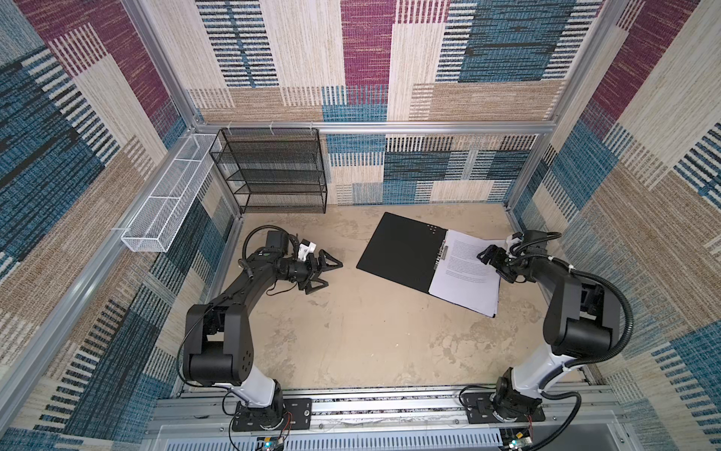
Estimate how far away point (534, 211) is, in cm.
111.2
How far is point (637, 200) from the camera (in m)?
0.686
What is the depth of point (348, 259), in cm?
106.5
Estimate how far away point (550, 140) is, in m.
0.999
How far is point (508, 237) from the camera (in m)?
0.936
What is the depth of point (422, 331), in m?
0.894
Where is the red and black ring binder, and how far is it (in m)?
(413, 241), 1.119 m
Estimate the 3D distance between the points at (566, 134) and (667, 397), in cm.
74.4
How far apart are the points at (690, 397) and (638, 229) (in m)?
0.364
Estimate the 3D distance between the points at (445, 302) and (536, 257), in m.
0.343
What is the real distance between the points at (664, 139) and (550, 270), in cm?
37.6
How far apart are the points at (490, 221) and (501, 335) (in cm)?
48.1
